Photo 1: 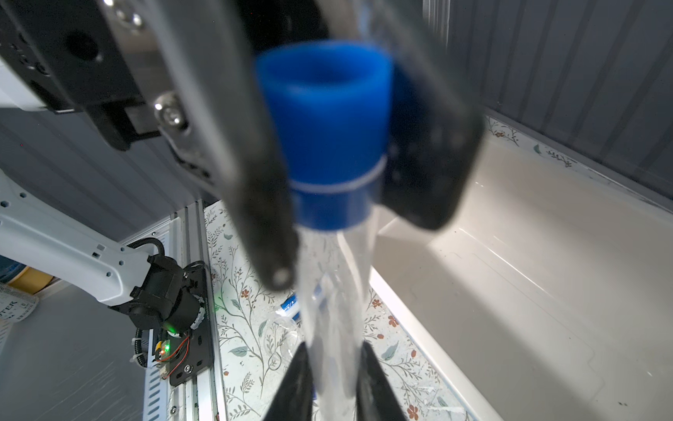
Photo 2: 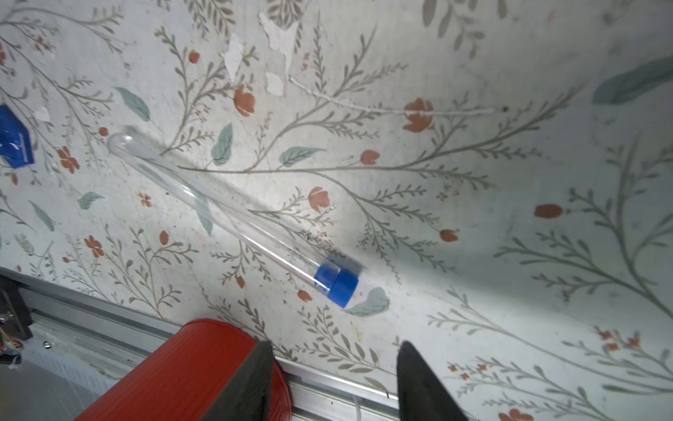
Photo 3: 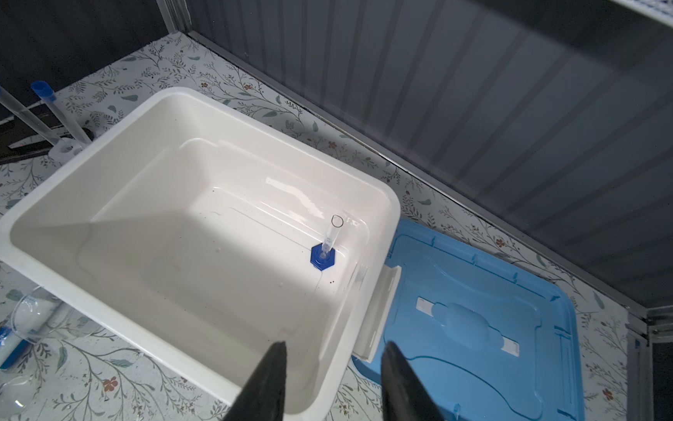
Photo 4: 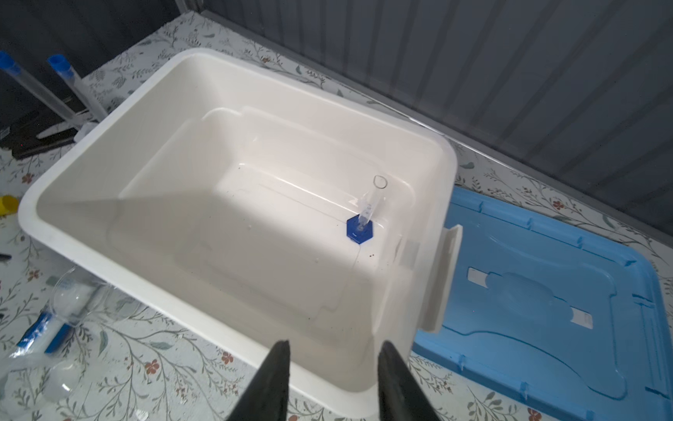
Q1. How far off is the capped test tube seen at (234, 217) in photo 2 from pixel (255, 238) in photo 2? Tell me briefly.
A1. Roughly 1.6 cm.

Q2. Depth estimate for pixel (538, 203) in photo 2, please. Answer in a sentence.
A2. That's 10.0 cm.

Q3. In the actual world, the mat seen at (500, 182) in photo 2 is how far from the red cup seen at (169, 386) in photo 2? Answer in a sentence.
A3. It's about 18.8 cm.

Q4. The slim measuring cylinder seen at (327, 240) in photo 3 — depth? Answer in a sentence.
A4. The depth is 36.2 cm.

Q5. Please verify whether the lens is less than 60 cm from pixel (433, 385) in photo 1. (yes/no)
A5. yes

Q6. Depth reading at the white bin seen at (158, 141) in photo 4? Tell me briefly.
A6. Somewhere near 29.4 cm.

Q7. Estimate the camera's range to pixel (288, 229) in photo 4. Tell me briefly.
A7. Approximately 38.9 cm.

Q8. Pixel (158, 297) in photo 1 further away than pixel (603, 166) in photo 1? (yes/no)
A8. no

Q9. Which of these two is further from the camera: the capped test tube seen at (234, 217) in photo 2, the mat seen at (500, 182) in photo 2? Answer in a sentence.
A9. The farther one is the capped test tube.

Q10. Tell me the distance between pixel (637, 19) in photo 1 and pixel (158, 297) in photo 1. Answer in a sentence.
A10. They're about 77.3 cm apart.

